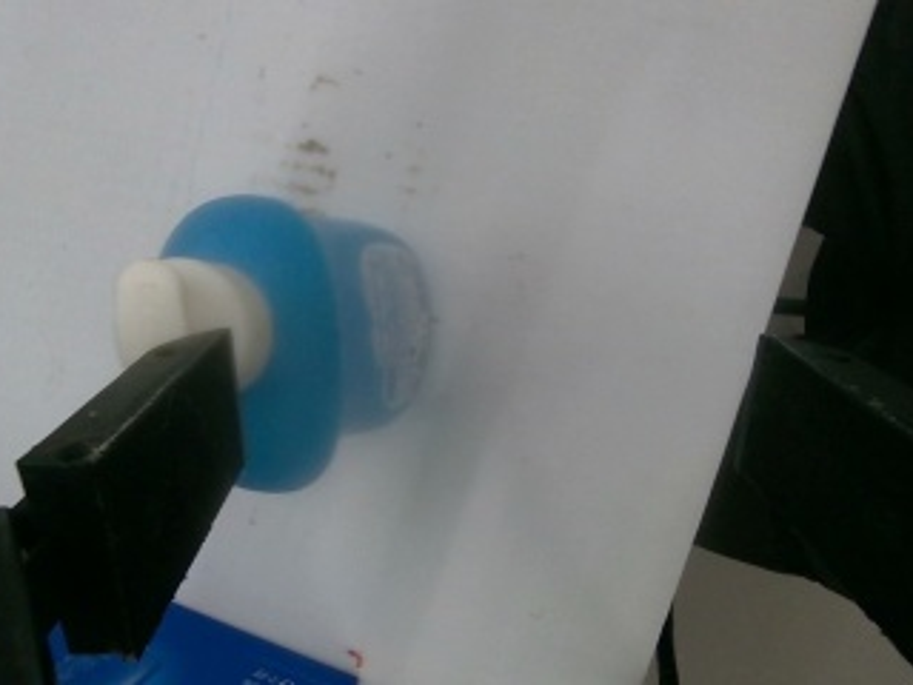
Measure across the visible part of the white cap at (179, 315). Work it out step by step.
Actual span ≈ 3.3 cm
Opposite edges: (119, 303), (273, 334)
Apparent span = √((273 - 119)² + (334 - 303)²) = 157 px
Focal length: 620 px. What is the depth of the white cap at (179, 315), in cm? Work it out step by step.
Depth = focal length · actual span / apparent span = 620 · 3.3 / 157 = 13.0 cm
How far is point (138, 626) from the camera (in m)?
0.072
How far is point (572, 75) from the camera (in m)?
0.297
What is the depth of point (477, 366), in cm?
31.4
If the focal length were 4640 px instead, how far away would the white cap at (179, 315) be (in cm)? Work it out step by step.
Depth = focal length · actual span / apparent span = 4640 · 3.3 / 157 = 97.5 cm
